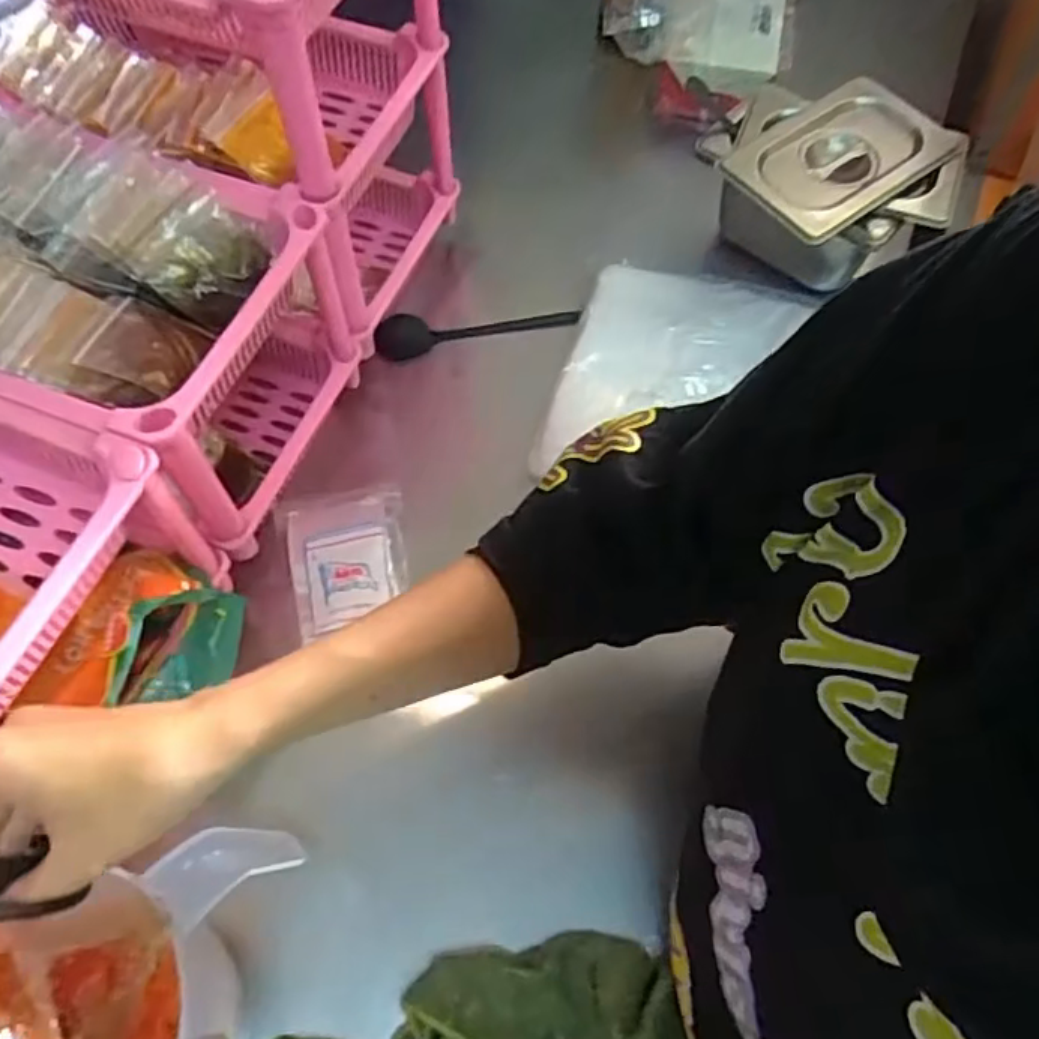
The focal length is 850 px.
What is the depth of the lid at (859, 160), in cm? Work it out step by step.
Opposite edges: (720, 166), (968, 140)
Real span ≈ 20.4 cm
Span in pixels = √((968 - 720)² + (166 - 140)²) = 249 px
Distance = focal length × real span / span in pixels = 850 × 20.4 / 249 = 69.6 cm
